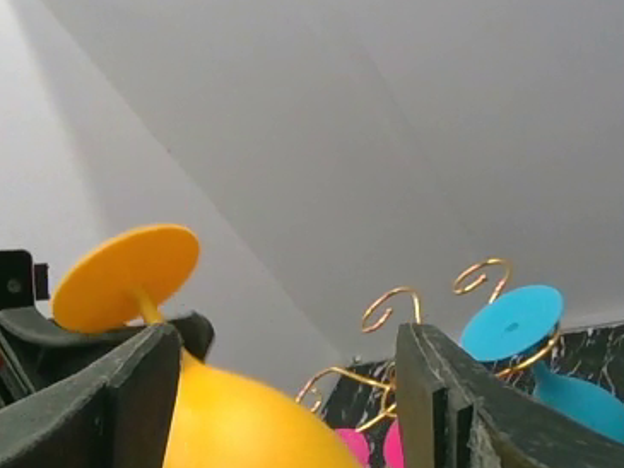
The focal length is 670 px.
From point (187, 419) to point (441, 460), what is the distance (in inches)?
7.17

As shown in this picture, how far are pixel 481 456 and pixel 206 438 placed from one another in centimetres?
19.1

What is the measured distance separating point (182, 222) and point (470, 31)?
0.569 m

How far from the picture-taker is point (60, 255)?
97.5 centimetres

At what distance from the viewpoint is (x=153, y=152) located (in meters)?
1.121

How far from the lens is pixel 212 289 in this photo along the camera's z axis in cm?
113.4

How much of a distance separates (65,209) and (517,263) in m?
0.661

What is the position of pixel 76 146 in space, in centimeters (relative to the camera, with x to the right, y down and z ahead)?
(-35.9, -13.3, 103.2)

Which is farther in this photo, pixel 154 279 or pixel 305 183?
pixel 305 183

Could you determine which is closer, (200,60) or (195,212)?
(200,60)

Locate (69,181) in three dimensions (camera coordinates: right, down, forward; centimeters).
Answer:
(-36.2, -7.7, 101.0)

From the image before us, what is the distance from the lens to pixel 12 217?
94.1 cm

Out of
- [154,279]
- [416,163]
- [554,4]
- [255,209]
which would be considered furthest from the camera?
[255,209]

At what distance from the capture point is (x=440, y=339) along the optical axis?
127 millimetres

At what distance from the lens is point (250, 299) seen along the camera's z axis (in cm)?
118.2

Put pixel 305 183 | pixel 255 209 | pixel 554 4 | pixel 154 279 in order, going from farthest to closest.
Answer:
pixel 255 209 > pixel 305 183 > pixel 554 4 > pixel 154 279

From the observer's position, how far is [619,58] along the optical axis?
0.725 meters

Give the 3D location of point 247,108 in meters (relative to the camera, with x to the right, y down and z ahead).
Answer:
(-0.097, -0.187, 1.015)

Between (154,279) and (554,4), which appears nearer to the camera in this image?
(154,279)

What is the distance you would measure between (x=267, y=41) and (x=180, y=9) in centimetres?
13.9

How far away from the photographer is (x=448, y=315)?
1080 millimetres

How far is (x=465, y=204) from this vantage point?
36.99 inches

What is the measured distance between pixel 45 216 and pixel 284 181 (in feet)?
1.181
